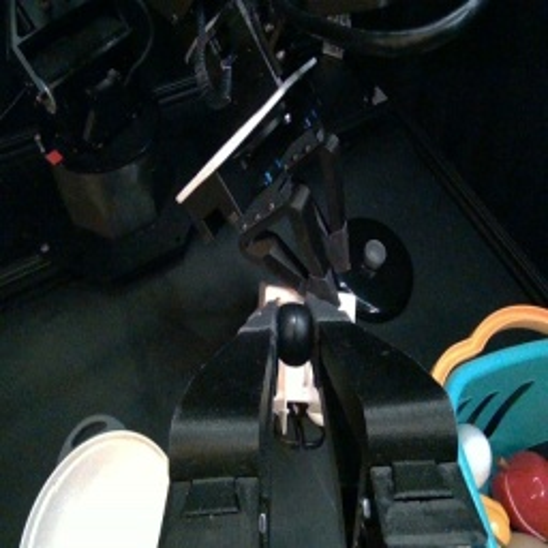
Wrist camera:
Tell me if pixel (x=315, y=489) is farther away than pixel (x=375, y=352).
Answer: Yep
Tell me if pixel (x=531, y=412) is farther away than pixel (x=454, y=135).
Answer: Nope
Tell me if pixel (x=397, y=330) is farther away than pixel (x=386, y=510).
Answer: Yep
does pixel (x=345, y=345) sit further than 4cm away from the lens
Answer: Yep
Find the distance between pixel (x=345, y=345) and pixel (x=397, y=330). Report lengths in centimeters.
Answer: 32.4cm
